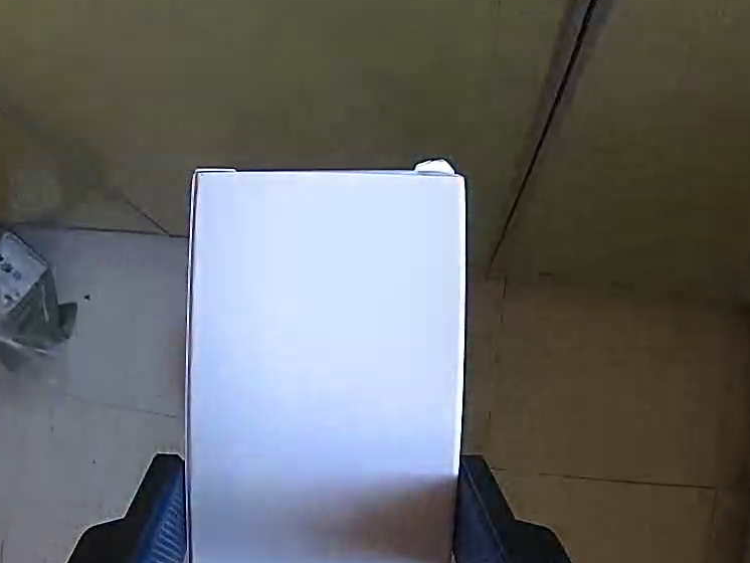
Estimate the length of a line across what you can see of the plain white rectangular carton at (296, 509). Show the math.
Actual size ≈ 4.8 cm
Edges: (187, 507), (454, 513)
Size in pixels = √((454 - 187)² + (513 - 507)²) = 267 px
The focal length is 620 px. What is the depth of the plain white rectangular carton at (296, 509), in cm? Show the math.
Distance = focal length · actual size / size in pixels = 620 · 4.8 / 267 = 11.1 cm
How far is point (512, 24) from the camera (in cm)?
24.7
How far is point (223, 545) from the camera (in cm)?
10.7
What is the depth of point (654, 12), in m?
0.209
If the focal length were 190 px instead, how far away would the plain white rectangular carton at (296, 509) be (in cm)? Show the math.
Distance = focal length · actual size / size in pixels = 190 · 4.8 / 267 = 3.4 cm
